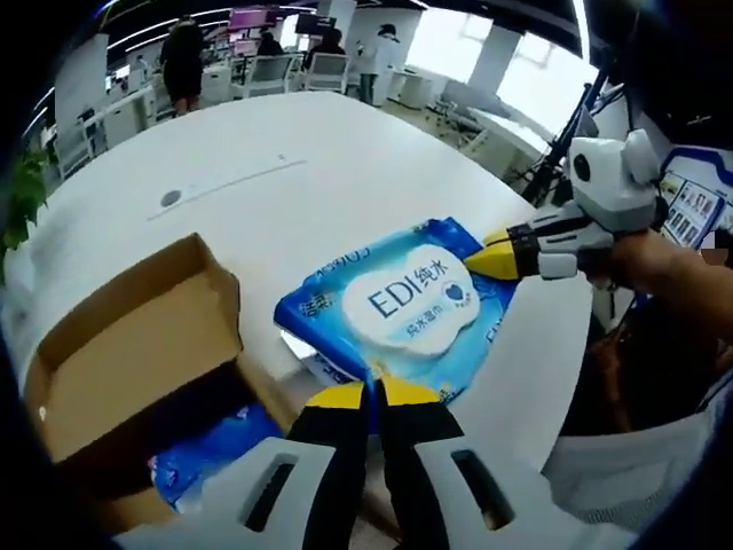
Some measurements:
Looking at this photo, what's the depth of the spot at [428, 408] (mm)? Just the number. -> 79
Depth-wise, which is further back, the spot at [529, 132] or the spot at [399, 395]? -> spot at [529, 132]
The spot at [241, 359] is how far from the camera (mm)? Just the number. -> 103
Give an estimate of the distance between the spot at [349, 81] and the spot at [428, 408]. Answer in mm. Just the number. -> 3865
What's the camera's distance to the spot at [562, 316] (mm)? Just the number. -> 302
